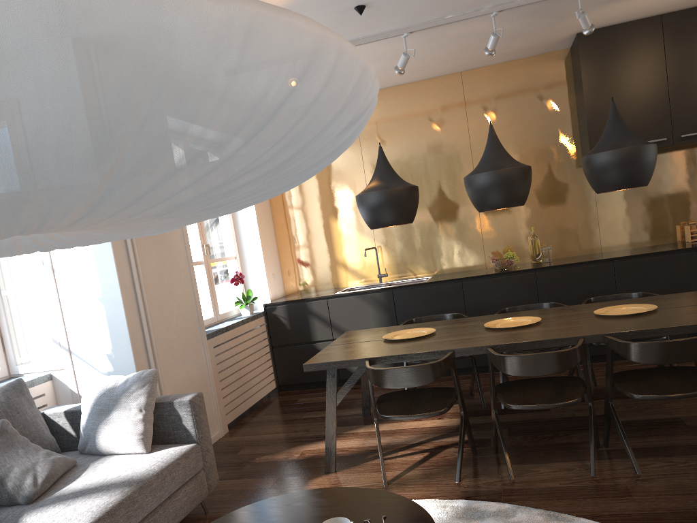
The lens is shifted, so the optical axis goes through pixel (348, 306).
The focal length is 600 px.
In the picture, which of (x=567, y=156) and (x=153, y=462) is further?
(x=567, y=156)

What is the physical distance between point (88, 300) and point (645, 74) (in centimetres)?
466

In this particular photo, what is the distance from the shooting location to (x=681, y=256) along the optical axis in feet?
16.1

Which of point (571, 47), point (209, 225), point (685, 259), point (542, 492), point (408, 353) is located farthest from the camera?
point (209, 225)

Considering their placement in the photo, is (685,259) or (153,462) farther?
(685,259)

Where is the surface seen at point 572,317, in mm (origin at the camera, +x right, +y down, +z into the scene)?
(1404, 64, 3778)

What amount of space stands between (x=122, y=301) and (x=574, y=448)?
9.31 feet

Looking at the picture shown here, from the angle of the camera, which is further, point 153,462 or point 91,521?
point 153,462

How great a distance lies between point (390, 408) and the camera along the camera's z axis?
3.41 meters

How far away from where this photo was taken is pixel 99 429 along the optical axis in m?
3.18

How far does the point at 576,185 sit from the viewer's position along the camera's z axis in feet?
18.6

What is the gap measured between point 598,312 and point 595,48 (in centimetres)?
262

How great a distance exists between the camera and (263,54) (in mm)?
696

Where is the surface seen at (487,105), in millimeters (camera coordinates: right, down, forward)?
(1322, -1917, 5745)

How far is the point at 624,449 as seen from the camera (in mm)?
3314

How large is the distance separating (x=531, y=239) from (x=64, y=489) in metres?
4.46

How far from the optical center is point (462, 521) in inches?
109

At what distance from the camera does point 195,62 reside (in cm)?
63

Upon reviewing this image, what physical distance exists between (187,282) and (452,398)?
2.23 meters

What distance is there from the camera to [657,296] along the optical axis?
4046 mm

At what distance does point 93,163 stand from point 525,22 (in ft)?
15.3

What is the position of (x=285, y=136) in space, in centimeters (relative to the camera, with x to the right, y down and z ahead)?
(-9, -24, 86)

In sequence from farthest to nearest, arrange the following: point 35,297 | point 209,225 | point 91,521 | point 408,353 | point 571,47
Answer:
point 209,225 → point 35,297 → point 571,47 → point 408,353 → point 91,521
